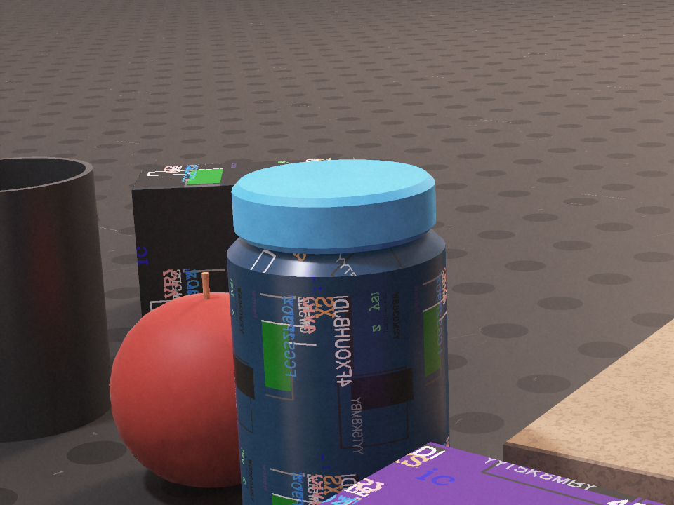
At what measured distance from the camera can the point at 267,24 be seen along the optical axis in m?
2.478

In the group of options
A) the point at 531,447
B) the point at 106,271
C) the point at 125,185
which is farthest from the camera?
the point at 125,185

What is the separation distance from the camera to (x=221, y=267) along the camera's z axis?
2.327 feet

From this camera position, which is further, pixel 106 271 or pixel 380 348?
pixel 106 271

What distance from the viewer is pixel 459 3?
2.772m

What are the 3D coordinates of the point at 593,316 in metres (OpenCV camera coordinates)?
(0.134, 0.033, 0.700)

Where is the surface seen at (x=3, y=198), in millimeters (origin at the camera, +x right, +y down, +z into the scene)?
(-134, -22, 542)

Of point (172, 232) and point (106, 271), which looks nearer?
point (172, 232)

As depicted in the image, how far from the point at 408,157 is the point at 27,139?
0.407 meters

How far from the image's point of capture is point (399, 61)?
1.836 metres

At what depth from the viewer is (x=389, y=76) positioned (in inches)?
66.17

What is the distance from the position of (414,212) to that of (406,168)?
2.8 centimetres

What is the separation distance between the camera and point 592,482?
0.394 metres

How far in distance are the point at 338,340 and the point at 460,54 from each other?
1.573 m

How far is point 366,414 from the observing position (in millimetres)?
358

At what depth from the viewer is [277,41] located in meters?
2.167

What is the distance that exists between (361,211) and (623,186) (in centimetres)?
68.8
